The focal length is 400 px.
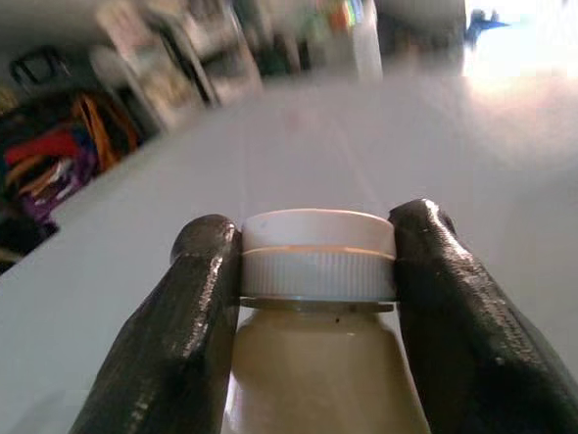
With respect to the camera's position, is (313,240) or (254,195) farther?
(254,195)

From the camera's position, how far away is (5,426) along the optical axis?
235mm

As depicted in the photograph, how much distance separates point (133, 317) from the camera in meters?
0.07

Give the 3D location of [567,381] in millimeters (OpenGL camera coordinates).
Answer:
(42, -25, -60)

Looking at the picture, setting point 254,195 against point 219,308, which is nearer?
point 219,308

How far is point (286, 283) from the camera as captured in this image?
0.08 meters

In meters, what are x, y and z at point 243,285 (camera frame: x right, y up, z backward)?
(-0.010, -0.015, -0.088)

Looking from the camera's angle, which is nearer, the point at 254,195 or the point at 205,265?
the point at 205,265

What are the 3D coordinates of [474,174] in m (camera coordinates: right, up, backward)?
(0.123, 0.028, -0.263)

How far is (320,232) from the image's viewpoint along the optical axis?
82mm

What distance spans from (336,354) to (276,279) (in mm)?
19

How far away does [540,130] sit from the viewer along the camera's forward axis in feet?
0.91

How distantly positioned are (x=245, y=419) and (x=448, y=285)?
49 millimetres

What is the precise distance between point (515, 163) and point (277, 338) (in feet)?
0.78

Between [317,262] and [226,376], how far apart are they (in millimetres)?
30

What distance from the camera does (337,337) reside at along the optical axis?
0.259 ft

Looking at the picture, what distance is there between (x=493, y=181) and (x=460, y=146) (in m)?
0.06

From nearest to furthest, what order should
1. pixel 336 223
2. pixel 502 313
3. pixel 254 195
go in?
pixel 502 313 → pixel 336 223 → pixel 254 195

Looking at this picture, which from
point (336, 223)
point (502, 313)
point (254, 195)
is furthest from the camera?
point (254, 195)

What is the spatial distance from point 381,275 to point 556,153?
0.756 ft

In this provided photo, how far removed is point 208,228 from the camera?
85mm

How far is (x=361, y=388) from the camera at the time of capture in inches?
3.02

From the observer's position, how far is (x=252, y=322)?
87mm
